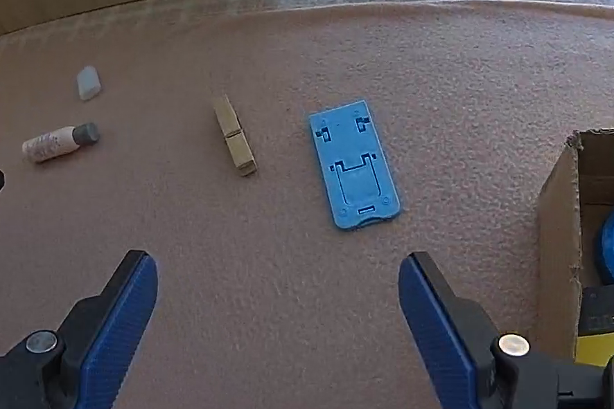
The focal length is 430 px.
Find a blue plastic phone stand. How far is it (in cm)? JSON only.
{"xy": [354, 168], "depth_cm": 23.6}
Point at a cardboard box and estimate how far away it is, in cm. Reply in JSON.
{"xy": [562, 220], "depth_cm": 14.7}
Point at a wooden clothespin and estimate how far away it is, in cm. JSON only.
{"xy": [234, 145], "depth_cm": 26.0}
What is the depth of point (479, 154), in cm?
22.3
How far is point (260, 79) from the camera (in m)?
0.298
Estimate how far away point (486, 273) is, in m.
0.189
